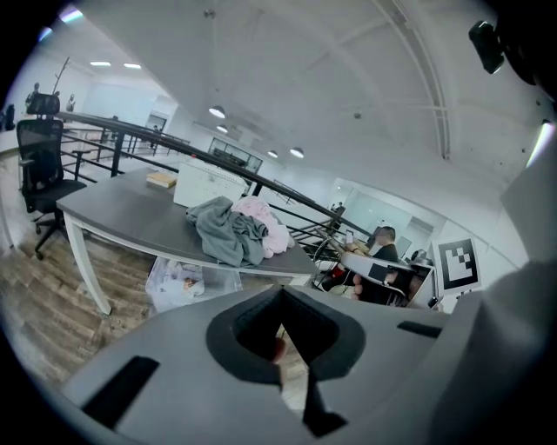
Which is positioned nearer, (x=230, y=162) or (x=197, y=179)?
(x=197, y=179)

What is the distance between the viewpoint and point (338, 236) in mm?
1700

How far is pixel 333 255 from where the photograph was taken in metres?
2.413

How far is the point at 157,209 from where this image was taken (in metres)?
0.446

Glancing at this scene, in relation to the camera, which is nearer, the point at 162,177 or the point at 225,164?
the point at 162,177

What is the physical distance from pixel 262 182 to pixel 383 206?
4885mm

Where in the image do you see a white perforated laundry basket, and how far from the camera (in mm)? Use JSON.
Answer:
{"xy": [210, 185], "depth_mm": 582}

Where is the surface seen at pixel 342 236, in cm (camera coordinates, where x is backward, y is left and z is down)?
(-171.5, -85.2, 21.7)

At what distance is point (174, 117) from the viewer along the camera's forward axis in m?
3.270

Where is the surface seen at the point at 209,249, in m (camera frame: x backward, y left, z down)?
(-0.398, 0.235, 0.092)

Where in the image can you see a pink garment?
[269,225]

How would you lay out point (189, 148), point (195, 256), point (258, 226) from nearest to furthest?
1. point (195, 256)
2. point (258, 226)
3. point (189, 148)

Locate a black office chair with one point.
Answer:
(44, 166)

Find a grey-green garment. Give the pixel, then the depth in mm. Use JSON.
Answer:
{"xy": [225, 230], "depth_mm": 440}

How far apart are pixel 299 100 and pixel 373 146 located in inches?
97.60

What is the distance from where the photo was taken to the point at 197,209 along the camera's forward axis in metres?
0.475

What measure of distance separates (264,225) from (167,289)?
1.452ft

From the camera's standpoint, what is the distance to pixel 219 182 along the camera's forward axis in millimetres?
590

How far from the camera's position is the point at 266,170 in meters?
6.915

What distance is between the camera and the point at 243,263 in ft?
1.478

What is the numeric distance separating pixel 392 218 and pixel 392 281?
17.358 ft
